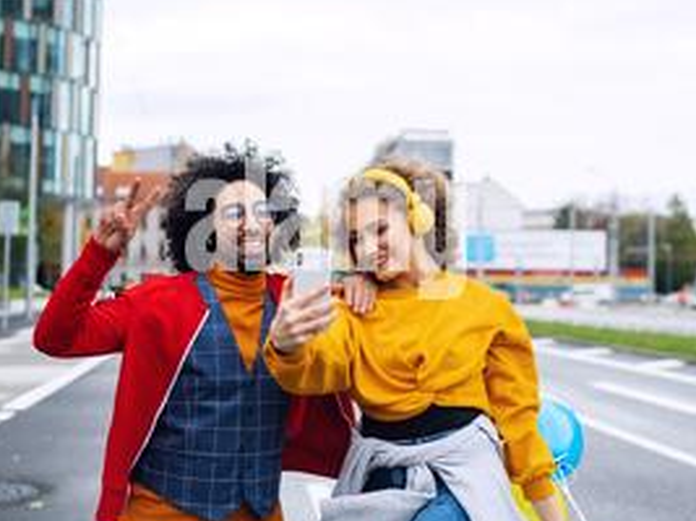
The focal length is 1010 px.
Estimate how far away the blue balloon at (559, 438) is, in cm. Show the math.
Opposite edges: (547, 395), (572, 475)
Physical size ≈ 22.3 cm
Size in pixels = √((572 − 547)² + (475 − 395)²) = 84 px
Depth = focal length × physical size / size in pixels = 1010 × 22.3 / 84 = 268.1 cm
